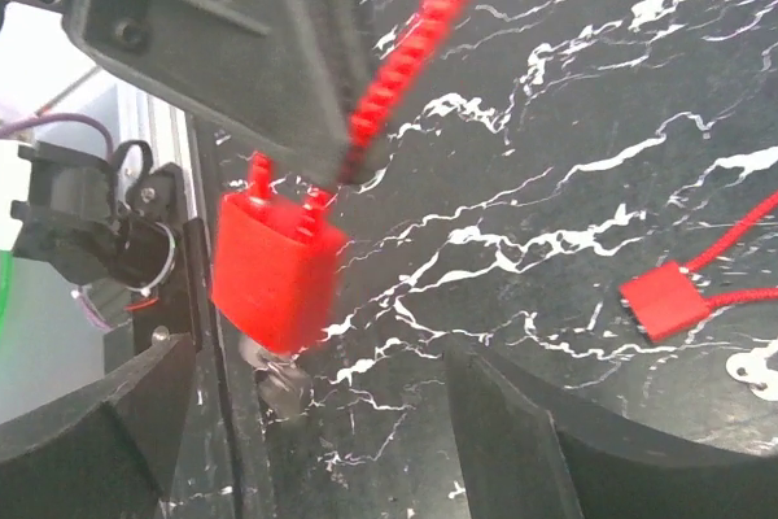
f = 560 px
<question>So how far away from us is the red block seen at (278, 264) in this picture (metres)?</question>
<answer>Around 0.129 m.</answer>
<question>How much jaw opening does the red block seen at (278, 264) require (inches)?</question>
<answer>Around 1.3 in.</answer>
